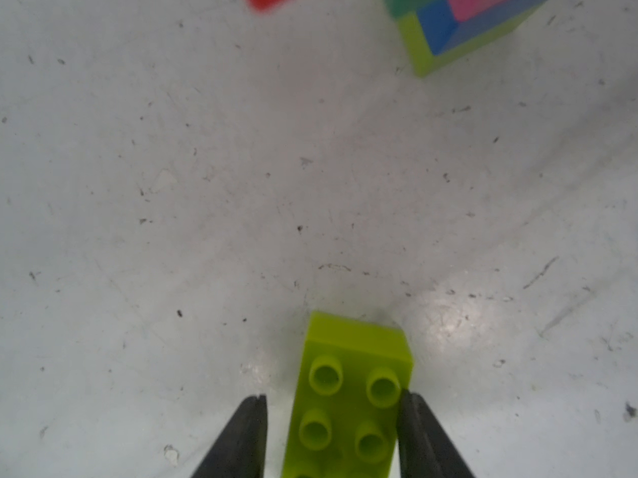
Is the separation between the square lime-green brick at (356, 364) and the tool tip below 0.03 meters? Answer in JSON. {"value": true}
